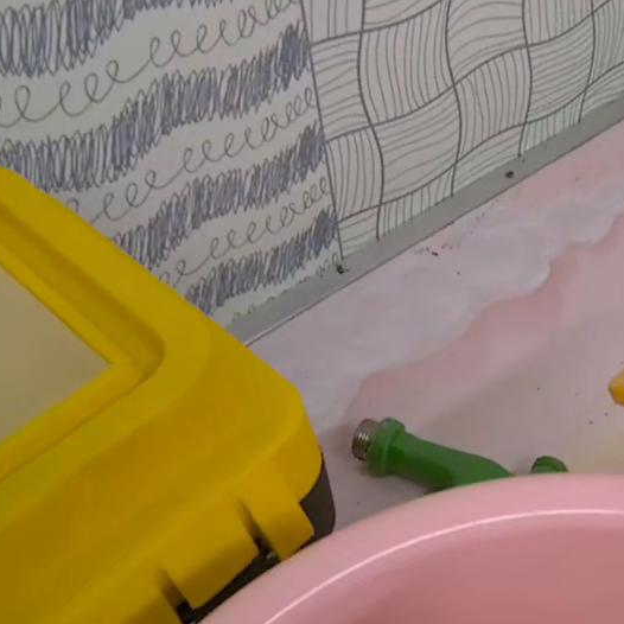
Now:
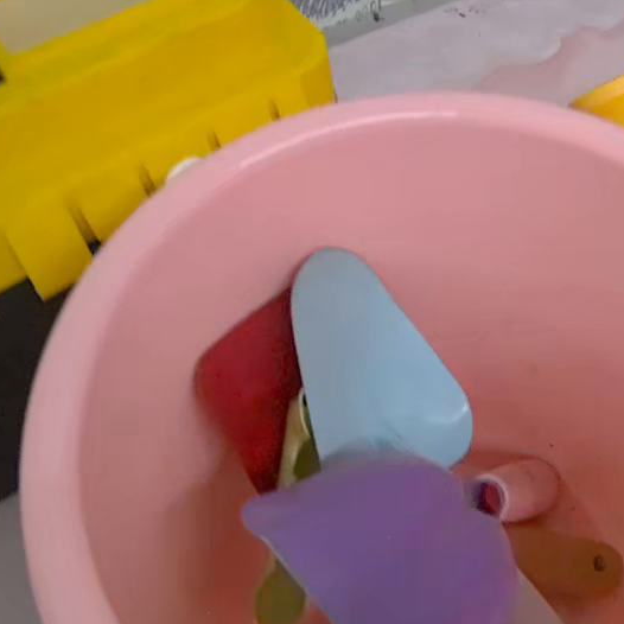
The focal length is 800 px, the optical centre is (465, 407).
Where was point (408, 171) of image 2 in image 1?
[451, 604]
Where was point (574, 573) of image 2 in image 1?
out of view
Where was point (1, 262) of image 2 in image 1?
out of view
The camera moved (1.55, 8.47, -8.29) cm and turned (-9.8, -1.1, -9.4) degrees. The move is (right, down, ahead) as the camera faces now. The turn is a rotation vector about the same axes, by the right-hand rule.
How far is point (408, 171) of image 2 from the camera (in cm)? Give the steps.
Match in image 1: (451, 604)
Lens distortion: small, but non-square pixels can throw off triangulation
Depth by eye ≈ 27.2 cm
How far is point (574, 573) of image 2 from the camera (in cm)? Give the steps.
Match in image 1: out of view, so can't triangulate
Depth by eye ≈ 33.7 cm
